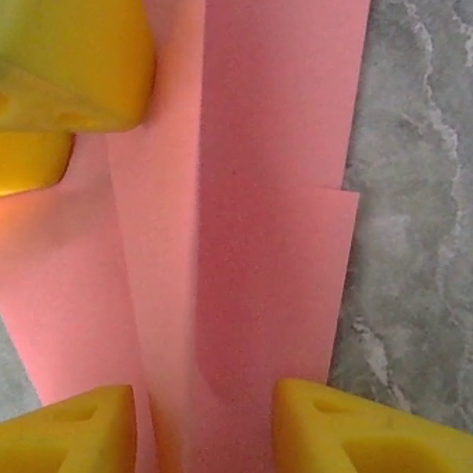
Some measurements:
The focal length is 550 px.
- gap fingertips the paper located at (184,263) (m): 0.026
